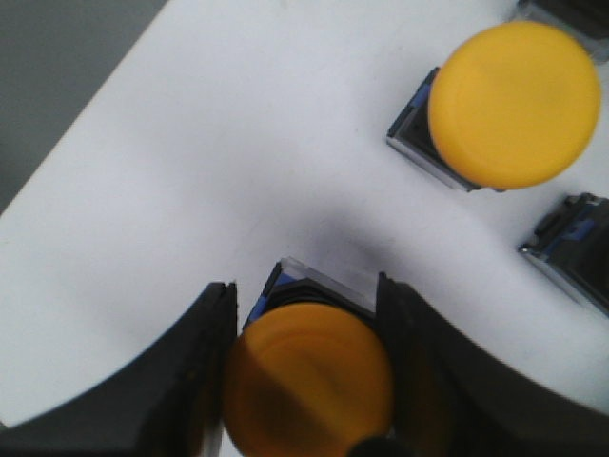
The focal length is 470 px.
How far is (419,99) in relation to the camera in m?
0.145

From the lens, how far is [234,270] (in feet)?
0.630

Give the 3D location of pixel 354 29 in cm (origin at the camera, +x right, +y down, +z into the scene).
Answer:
(1.9, -6.9, 18.2)

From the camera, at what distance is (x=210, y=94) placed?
0.187 metres

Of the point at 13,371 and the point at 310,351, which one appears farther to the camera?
the point at 13,371

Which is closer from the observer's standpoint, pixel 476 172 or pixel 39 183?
pixel 476 172

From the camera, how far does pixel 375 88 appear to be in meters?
0.184

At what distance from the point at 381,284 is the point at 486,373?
52 millimetres

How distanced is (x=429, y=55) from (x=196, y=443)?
6.12 inches

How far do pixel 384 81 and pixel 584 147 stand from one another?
0.290 ft

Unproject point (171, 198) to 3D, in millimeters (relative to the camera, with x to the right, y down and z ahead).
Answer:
(-55, -4, 191)

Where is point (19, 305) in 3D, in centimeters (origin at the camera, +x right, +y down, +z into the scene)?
(-12.1, 4.1, 19.8)

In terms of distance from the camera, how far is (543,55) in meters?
0.106

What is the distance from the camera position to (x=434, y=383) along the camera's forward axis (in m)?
0.085

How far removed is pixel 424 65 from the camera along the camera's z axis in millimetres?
182

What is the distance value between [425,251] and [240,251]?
0.246 ft

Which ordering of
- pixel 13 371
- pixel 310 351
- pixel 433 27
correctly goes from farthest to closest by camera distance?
pixel 13 371 > pixel 433 27 > pixel 310 351

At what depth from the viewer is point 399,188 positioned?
18.6cm

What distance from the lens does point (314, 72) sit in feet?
0.605

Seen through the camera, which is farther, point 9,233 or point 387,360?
point 9,233

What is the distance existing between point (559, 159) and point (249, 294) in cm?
12.6

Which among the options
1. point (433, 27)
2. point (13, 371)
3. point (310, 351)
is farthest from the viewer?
point (13, 371)

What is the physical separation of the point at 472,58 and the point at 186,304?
0.144 meters
